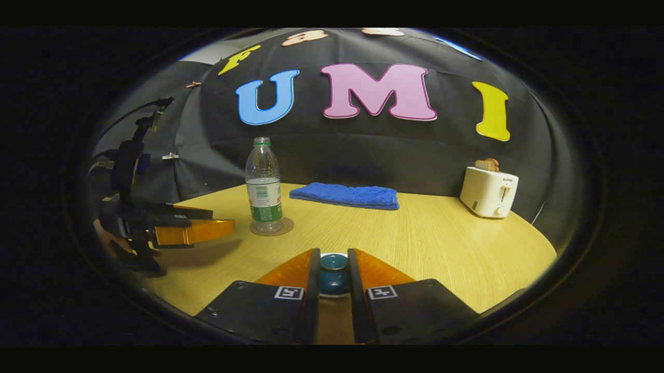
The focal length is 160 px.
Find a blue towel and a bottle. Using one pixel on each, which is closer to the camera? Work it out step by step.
Blue towel: pixel (370, 197), depth ≈ 44.9 cm
Bottle: pixel (261, 175), depth ≈ 23.2 cm
Compare the depths: 23.2 < 44.9
Answer: bottle
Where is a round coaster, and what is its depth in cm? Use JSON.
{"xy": [287, 221], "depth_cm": 34.0}
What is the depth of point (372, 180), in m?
0.547
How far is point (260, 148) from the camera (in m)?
0.225
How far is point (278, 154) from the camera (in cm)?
59.1
